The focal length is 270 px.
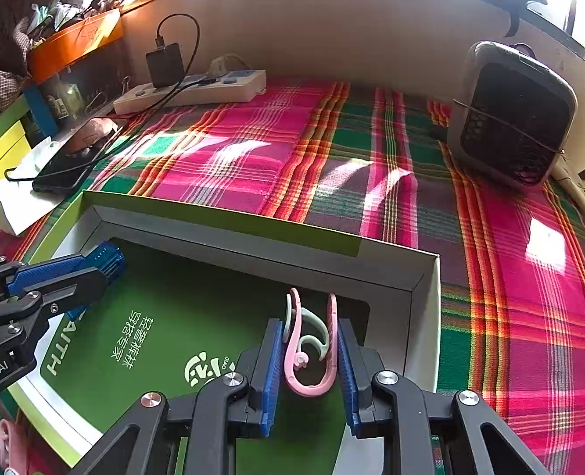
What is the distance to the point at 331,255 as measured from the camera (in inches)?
5.11

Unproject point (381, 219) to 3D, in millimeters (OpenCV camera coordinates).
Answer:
(60, -13, 177)

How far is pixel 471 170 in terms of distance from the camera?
216mm

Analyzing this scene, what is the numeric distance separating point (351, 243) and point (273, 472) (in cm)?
11.2

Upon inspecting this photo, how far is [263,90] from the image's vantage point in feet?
1.109

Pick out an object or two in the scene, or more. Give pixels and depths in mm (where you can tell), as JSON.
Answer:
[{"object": "plaid cloth", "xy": [527, 316], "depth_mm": 122}, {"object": "small grey heater", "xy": [518, 115]}]

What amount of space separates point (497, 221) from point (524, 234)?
0.031m

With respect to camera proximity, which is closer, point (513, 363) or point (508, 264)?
point (513, 363)

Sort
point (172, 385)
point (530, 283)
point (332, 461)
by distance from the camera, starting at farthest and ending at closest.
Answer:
point (530, 283) → point (172, 385) → point (332, 461)

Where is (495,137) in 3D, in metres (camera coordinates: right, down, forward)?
(0.179, -0.095, 0.179)

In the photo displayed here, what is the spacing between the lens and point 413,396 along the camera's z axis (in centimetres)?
6.2

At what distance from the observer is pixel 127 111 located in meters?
0.343

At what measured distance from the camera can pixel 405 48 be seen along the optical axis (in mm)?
297

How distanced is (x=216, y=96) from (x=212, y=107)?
0.76 inches

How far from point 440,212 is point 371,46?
29.7cm

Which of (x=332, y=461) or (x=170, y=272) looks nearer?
(x=332, y=461)

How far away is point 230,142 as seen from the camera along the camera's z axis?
245mm

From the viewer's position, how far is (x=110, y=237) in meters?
0.173
